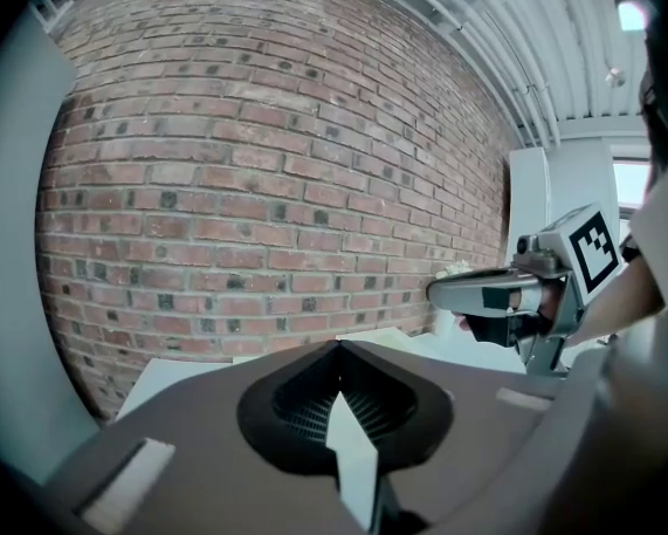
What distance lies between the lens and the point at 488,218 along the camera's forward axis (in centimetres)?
84.0

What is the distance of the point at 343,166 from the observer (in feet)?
1.441

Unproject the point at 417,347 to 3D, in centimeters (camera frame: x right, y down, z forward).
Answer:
(26.0, 25.6, 50.3)

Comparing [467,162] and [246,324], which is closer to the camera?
[246,324]

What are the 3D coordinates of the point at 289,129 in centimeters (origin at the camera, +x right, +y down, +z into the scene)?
(-11.6, -34.4, 36.4)

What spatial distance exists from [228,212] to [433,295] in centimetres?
42.3

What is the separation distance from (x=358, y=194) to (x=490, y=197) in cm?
100.2

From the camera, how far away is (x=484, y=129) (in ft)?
2.365

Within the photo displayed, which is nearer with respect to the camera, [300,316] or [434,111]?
[300,316]

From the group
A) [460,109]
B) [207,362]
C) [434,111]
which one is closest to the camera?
[207,362]

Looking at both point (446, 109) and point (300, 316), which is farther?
point (446, 109)

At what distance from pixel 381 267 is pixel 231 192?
1.555 feet

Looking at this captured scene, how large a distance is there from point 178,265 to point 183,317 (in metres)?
0.131

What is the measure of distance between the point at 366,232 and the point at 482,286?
0.402 metres

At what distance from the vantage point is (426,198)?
0.585 meters

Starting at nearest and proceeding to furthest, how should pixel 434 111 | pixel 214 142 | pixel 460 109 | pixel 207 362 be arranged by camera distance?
pixel 214 142 → pixel 207 362 → pixel 434 111 → pixel 460 109

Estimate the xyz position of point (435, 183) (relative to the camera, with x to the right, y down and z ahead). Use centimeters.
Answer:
(40.4, -33.4, 59.3)

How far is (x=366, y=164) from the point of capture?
0.464m

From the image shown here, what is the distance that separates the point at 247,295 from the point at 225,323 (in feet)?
0.317

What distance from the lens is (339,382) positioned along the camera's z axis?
10.3 cm

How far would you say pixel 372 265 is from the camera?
0.542m

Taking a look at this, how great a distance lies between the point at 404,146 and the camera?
0.503m

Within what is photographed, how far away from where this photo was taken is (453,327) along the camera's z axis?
30.39 inches
